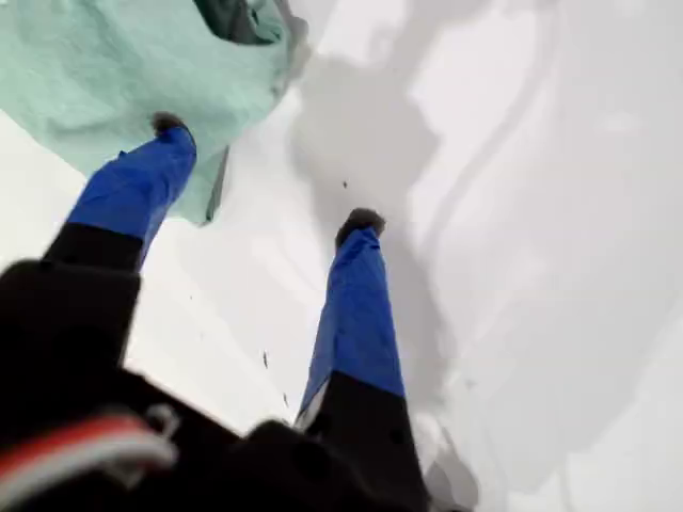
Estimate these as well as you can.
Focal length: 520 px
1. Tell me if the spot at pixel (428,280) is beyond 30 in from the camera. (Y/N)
N
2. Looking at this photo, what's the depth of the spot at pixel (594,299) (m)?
~0.273 m
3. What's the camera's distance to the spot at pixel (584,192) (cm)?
~25.4 cm
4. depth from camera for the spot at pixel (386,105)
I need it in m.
~0.261 m
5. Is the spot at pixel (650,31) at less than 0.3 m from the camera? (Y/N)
Y
